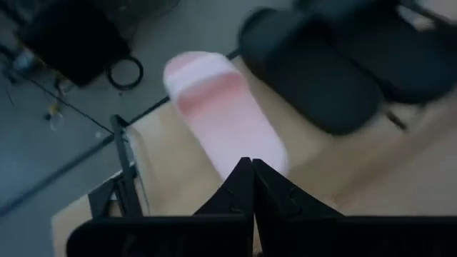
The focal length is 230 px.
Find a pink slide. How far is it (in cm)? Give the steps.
Location: (207, 86)
Edges: (195, 136), (255, 101)
Size in pixels = √((255 - 195)² + (136 - 101)²) = 69 px
Actual size ≈ 8.6 cm
Distance = focal length · actual size / size in pixels = 230 · 8.6 / 69 = 28.7 cm
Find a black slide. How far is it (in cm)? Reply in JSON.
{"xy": [290, 57], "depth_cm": 29.7}
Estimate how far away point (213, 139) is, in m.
0.279
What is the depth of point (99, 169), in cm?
159.4
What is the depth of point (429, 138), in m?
0.371
